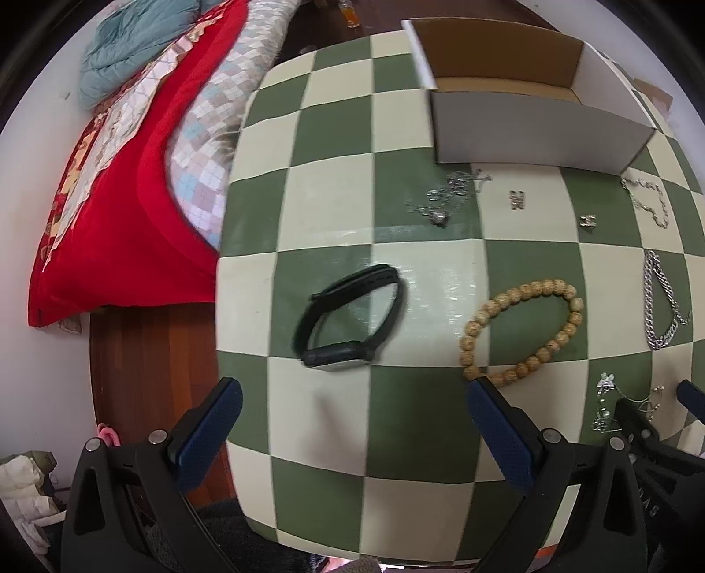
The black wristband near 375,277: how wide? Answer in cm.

I'd put it at 5.3 centimeters.

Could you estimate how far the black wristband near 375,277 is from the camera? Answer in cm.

About 16.5 centimeters from the camera.

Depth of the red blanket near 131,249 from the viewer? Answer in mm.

Its depth is about 312 millimeters.

